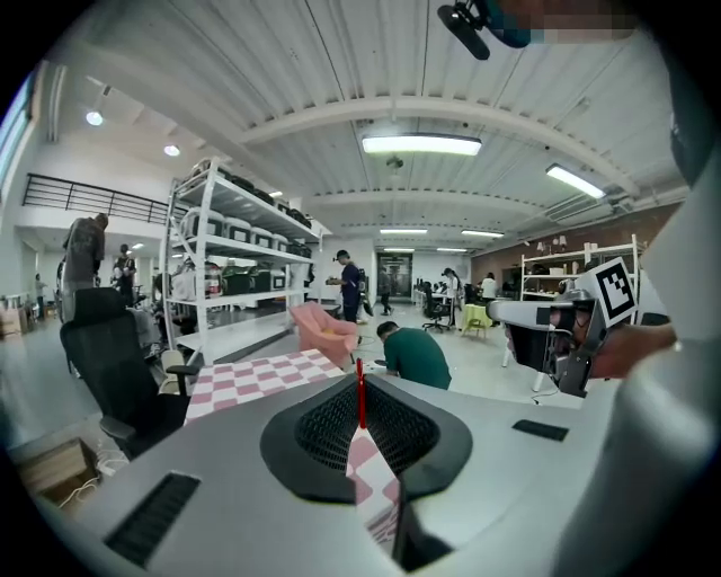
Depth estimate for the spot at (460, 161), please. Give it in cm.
184.7 centimetres
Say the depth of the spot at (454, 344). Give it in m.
2.897 metres
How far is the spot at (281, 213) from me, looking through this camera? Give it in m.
1.624 metres
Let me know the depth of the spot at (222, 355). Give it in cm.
98.5 centimetres
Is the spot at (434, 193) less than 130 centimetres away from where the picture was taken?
no
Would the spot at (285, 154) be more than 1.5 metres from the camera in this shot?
yes
